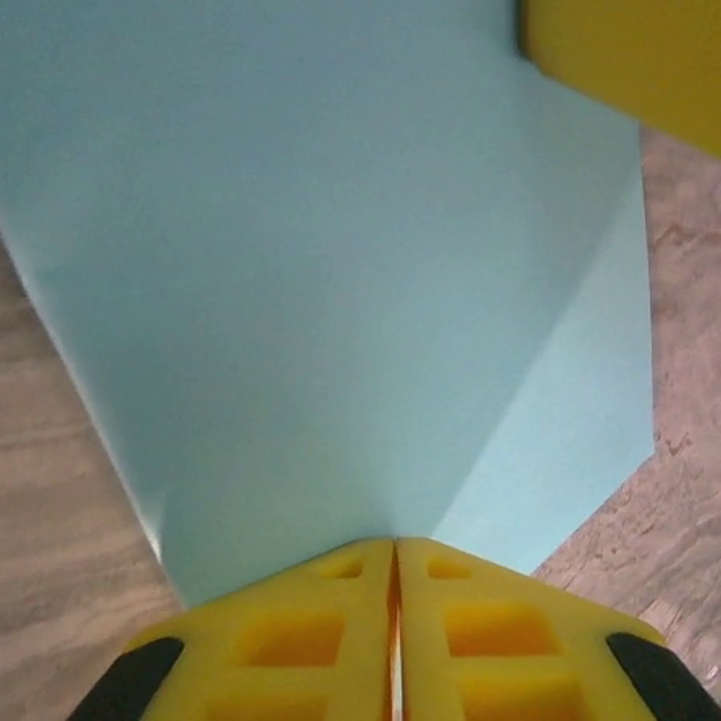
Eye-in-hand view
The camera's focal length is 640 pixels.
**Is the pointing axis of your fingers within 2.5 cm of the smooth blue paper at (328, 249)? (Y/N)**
N

